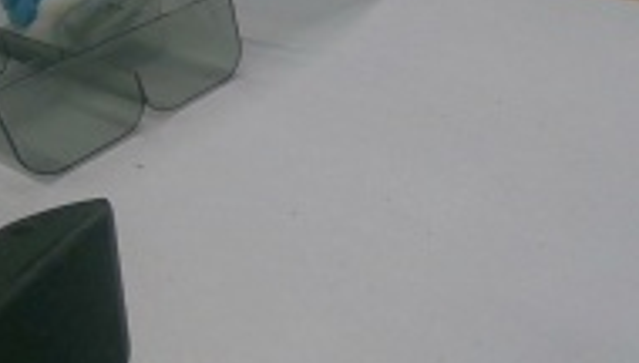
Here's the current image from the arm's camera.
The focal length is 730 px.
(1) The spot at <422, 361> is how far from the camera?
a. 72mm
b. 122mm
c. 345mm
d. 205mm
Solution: d.
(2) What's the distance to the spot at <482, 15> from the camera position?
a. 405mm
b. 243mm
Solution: a.
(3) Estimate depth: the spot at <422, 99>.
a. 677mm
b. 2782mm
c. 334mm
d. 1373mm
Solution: c.
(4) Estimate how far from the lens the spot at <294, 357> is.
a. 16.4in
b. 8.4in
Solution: b.
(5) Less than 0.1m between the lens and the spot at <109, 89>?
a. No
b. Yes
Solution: a.
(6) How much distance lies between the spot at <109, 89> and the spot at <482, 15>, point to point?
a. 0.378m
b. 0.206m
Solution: b.
